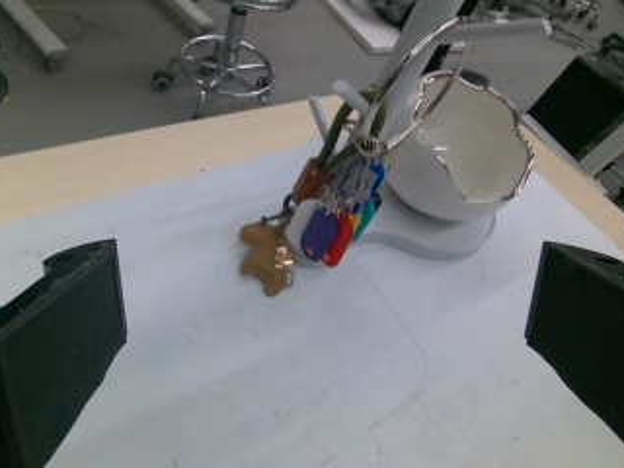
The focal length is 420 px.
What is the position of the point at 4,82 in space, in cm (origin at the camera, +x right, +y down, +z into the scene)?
(-88.4, -43.6, 114.9)

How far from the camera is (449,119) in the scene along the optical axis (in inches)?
15.81

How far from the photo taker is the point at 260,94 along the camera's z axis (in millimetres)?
1277

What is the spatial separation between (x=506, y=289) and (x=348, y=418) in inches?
8.25

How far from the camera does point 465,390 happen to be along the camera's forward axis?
0.321 meters

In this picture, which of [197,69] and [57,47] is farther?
[197,69]

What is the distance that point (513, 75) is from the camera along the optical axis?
2.283m

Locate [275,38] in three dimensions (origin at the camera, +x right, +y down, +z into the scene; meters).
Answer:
(-0.155, -0.830, 1.779)

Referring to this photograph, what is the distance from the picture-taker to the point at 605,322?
0.260 feet

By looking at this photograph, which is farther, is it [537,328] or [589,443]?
[589,443]

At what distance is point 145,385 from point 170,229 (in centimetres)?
11.8

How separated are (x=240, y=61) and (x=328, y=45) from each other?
1.811 feet

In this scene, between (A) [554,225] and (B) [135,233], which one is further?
(A) [554,225]

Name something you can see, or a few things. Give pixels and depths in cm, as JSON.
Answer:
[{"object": "white sheet", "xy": [192, 389], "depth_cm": 25.5}]

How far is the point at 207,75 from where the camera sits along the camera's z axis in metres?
1.421

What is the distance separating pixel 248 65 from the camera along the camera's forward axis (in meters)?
1.367

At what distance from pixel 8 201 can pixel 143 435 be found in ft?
0.664

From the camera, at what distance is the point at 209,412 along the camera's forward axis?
25.0cm
